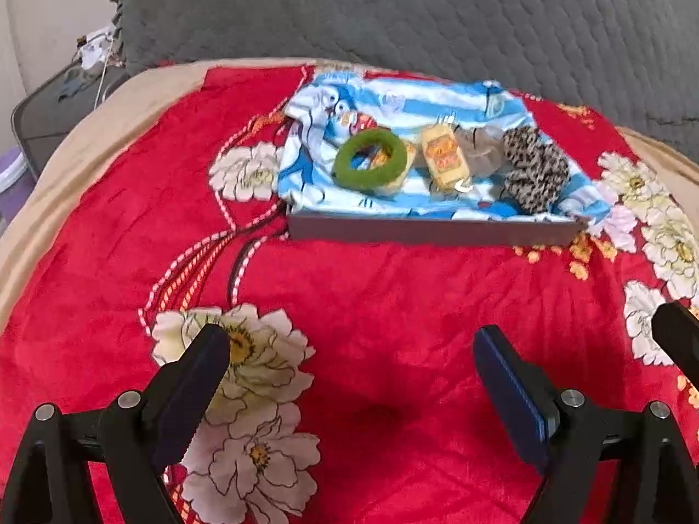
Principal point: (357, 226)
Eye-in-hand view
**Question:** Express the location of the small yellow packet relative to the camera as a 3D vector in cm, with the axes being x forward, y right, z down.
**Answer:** (34.0, 9.5, -8.0)

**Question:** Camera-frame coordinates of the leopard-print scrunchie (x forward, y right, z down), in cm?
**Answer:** (30.9, 18.6, -6.7)

